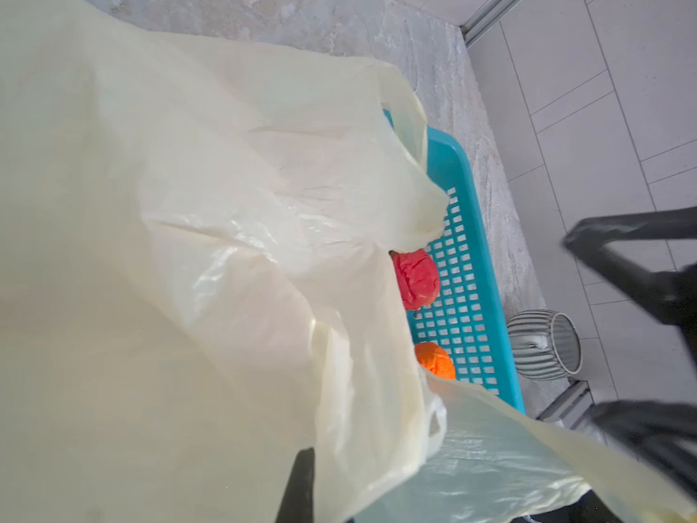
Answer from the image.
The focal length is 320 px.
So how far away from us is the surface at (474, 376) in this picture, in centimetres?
37
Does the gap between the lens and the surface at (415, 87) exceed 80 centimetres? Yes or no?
No
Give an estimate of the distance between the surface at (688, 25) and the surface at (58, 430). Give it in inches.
36
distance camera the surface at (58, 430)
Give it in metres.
0.18
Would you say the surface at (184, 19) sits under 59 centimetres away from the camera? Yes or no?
Yes
